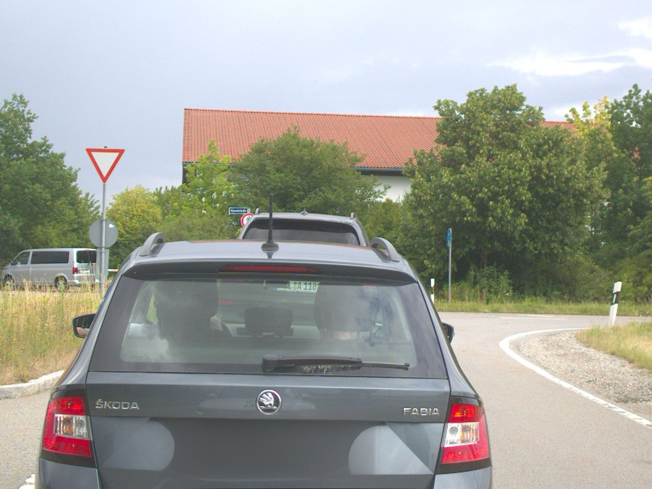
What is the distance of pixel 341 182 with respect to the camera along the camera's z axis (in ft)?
193

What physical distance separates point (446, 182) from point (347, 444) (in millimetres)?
48507

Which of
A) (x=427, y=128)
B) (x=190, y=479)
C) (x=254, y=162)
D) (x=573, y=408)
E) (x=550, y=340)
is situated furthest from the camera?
(x=427, y=128)

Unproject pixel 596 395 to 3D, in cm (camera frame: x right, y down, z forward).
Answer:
(290, 161, 1504)

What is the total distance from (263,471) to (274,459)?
103 mm

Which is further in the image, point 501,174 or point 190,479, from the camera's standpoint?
point 501,174

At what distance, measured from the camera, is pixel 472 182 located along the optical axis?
51.1 metres

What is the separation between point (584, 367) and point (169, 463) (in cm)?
1539

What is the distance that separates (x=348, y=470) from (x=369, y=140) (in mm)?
69838

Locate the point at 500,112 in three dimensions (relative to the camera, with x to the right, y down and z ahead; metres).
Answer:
(6.60, -4.94, 52.87)

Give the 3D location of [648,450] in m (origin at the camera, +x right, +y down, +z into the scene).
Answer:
(2.45, 1.55, 10.66)

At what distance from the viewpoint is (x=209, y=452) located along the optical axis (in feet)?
14.2

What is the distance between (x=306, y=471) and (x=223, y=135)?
69.2 meters

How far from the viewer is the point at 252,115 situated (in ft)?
259

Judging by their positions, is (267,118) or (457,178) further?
(267,118)

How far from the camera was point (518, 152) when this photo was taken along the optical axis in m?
52.2

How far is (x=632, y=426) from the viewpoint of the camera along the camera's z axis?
12.2 meters

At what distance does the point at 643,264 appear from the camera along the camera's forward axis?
54.7 meters

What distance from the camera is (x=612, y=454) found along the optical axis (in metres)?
10.4

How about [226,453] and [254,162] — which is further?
[254,162]

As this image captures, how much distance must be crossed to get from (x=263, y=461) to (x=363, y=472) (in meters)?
0.33

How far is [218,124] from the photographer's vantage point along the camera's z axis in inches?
2981

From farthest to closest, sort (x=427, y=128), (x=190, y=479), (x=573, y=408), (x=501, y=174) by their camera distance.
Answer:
(x=427, y=128) > (x=501, y=174) > (x=573, y=408) > (x=190, y=479)
